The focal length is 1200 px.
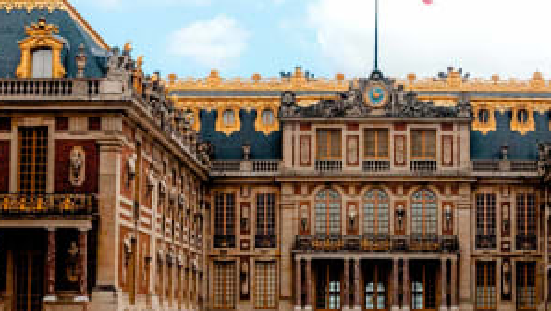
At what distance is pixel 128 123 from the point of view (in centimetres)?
4362

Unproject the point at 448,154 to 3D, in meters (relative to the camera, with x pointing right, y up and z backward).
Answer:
(9.65, 0.05, -66.54)

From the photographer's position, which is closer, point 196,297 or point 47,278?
point 47,278

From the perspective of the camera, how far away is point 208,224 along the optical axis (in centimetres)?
6686

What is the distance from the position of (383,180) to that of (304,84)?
28.2 ft

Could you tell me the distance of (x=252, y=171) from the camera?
67.1 meters

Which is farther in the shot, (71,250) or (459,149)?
(459,149)

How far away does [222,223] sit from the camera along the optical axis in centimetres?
6735

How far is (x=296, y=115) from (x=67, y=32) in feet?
76.5

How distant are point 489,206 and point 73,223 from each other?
31878mm

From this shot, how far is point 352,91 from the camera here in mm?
67049

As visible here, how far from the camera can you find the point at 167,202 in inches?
2102

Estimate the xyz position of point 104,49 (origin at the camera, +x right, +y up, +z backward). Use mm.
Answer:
(-6802, 4249, -48634)

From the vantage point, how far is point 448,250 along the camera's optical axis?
6539cm

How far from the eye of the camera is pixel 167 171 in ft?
174

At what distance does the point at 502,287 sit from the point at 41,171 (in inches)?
1261

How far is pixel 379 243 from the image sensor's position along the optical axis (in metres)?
65.4

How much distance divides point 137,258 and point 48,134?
6.84 meters

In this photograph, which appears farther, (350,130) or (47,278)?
(350,130)

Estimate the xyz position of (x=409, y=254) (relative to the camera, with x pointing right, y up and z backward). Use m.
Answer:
(7.32, -5.42, -65.27)

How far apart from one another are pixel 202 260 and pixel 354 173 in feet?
31.3
